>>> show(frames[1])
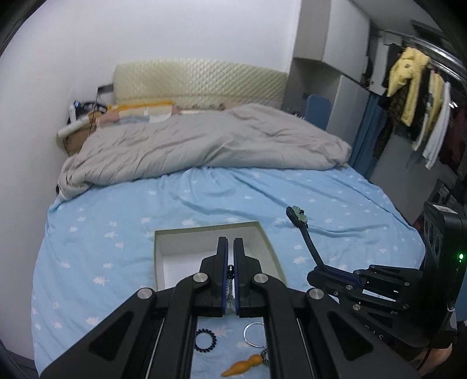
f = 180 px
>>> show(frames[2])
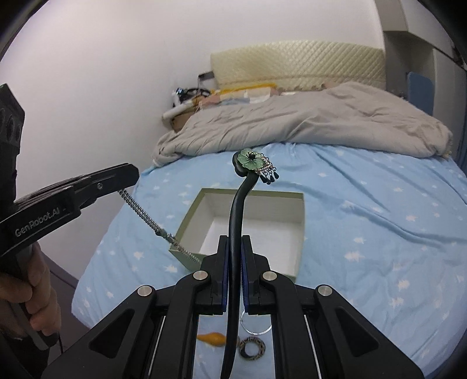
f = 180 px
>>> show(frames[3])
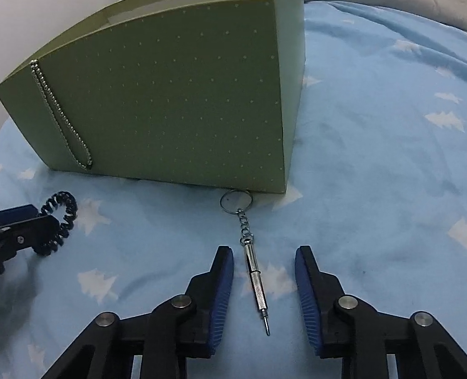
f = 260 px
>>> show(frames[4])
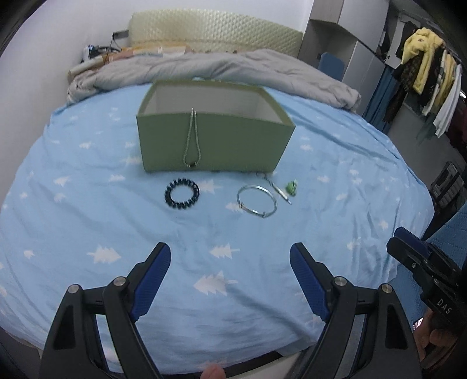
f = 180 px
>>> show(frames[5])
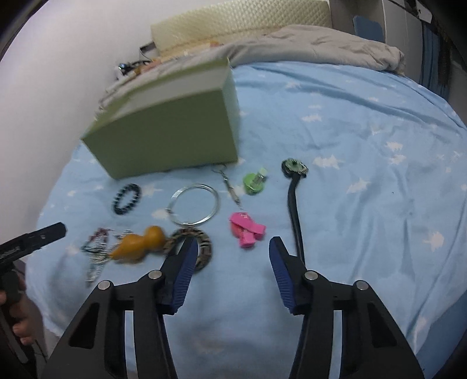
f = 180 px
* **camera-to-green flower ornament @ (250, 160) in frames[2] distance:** 0.15 meters
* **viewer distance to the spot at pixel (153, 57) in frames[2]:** 1.21 meters
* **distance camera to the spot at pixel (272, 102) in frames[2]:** 1.05 meters
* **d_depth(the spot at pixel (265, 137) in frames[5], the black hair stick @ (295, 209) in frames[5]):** 0.09 meters
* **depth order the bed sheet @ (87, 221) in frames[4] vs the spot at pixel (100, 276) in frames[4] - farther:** The bed sheet @ (87, 221) in frames[4]
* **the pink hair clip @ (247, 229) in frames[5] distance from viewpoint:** 0.17 meters
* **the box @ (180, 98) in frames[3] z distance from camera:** 0.11 meters
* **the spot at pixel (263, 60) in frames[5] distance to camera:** 0.55 meters
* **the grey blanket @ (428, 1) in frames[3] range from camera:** 0.34 meters
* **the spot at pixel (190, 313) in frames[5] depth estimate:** 0.13 meters
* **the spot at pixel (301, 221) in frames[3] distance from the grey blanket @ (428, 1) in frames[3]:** 0.66 meters
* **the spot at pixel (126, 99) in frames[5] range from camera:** 0.31 meters
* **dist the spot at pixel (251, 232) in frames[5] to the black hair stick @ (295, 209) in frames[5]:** 0.05 meters
